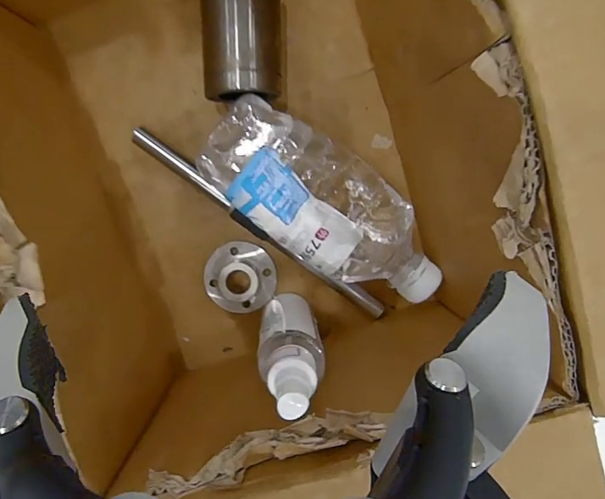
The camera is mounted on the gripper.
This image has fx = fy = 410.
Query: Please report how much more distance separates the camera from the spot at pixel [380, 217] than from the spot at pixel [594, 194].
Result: roughly 4.7 inches
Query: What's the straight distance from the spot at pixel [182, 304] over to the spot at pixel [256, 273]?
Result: roughly 3.0 inches
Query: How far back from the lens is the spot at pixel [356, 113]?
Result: roughly 12.4 inches
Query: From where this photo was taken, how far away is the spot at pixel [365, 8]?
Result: roughly 11.2 inches
